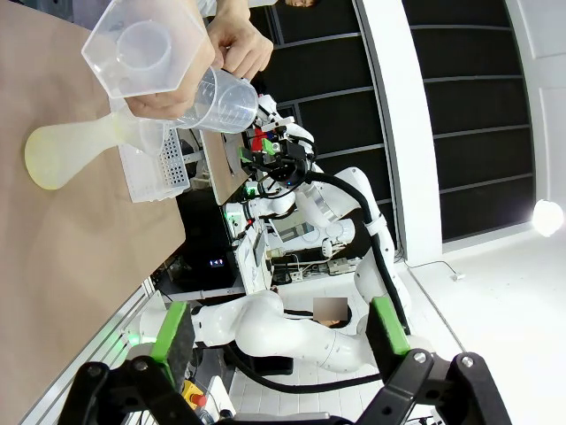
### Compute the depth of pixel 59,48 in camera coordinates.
44.1 cm.

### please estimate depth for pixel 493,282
354.4 cm.

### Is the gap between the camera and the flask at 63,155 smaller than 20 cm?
No.

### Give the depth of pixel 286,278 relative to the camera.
477.4 cm.

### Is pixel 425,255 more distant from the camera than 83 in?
Yes.

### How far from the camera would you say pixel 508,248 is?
417.2 cm.

